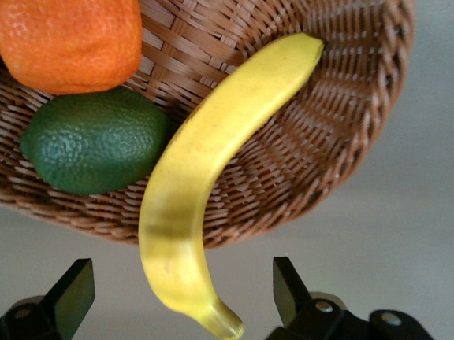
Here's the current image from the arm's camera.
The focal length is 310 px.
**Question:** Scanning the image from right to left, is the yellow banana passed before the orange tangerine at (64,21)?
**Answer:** yes

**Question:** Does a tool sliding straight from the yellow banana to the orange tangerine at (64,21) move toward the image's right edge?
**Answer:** no

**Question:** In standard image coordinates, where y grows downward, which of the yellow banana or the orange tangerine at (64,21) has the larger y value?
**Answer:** the yellow banana

